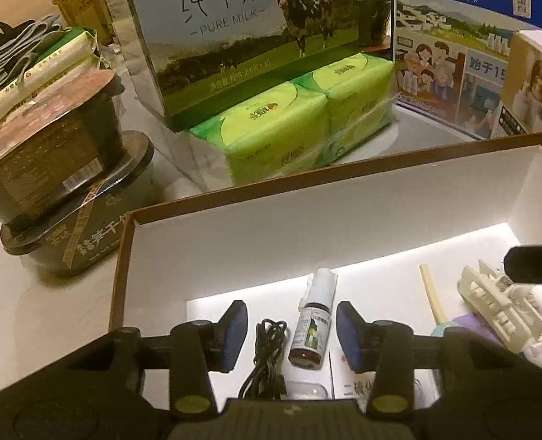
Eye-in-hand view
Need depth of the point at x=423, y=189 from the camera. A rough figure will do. I'd estimate 24 cm.
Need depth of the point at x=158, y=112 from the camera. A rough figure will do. I'd estimate 33 cm.
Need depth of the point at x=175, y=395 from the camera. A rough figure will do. I'd estimate 6 cm.
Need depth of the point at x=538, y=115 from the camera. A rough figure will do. I'd estimate 23 cm.
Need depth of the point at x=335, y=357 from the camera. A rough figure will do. I'd estimate 24 cm.
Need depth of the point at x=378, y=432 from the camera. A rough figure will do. I'd estimate 5 cm.
